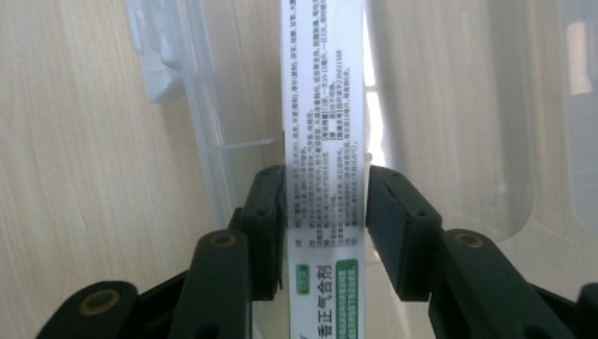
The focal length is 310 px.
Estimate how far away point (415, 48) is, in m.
0.195
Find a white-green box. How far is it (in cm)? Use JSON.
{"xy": [325, 120], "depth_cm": 9.9}
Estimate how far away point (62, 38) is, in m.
0.190
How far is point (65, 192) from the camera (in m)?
0.203
